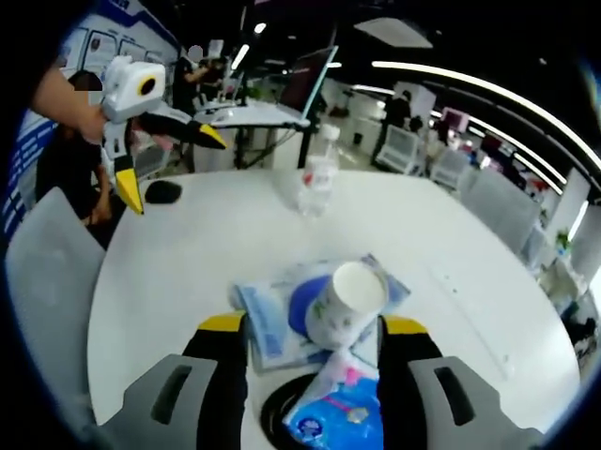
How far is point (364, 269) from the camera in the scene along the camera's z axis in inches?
6.94

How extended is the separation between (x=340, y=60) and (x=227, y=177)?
5.398 m

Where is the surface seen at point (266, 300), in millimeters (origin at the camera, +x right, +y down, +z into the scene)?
(-51, 85, 218)

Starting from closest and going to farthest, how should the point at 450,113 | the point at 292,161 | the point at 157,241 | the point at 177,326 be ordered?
1. the point at 177,326
2. the point at 157,241
3. the point at 292,161
4. the point at 450,113

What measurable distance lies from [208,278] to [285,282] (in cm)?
10.4

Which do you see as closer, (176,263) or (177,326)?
(177,326)

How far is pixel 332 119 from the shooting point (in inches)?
182.64

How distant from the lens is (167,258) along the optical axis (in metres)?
0.241

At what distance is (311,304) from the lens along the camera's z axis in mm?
209

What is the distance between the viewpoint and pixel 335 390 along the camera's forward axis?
10.6 cm

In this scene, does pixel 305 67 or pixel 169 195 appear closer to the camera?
pixel 169 195

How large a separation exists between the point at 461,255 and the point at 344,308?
429 mm

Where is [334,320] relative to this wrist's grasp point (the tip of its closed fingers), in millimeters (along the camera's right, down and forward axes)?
(10, 25, 32)

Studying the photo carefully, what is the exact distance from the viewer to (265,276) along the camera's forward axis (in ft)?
0.858

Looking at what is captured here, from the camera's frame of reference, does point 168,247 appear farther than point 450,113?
No

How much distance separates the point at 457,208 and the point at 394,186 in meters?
0.324

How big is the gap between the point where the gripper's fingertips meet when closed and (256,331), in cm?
9.4

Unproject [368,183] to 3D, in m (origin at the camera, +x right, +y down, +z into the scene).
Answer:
(0.187, -0.144, 0.607)

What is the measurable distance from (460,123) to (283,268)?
11.238 feet

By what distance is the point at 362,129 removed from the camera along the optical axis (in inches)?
163.12

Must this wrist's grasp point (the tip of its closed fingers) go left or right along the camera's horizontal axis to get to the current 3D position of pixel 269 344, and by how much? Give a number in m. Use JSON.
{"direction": "left", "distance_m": 0.052}

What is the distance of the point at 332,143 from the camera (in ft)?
1.042

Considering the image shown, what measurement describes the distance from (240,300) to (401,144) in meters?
2.517

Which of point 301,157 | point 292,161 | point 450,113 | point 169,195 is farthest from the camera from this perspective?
point 450,113

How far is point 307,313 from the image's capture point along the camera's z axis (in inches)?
8.01

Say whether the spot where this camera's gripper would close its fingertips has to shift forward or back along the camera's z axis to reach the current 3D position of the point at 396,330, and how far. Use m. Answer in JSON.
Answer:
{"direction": "back", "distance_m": 0.045}

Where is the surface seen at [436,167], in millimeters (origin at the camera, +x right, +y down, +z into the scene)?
(1672, -807, 2170)
